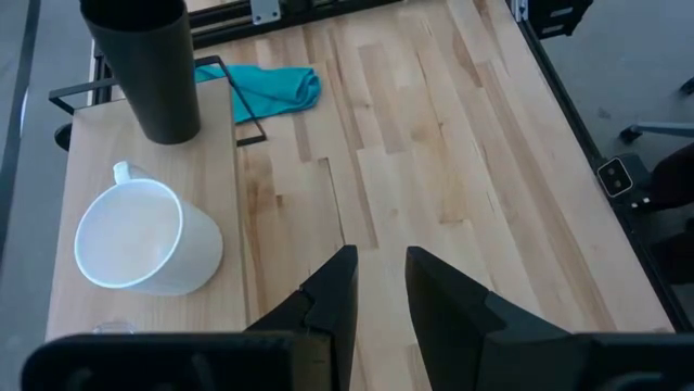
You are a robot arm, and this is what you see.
For the fingertips to be even with the black cup at (x=152, y=75), the arm must advance 219 millimeters.
For a straight-on approach to the black cup at (x=152, y=75), shift the end effector 180 millimeters left and 53 millimeters up.
In the left-right direction, the white mug at (x=142, y=239) is displaced from the claw by 194 millimeters left.
To be level with the white mug at (x=142, y=239), the gripper must still advance 181 millimeters.
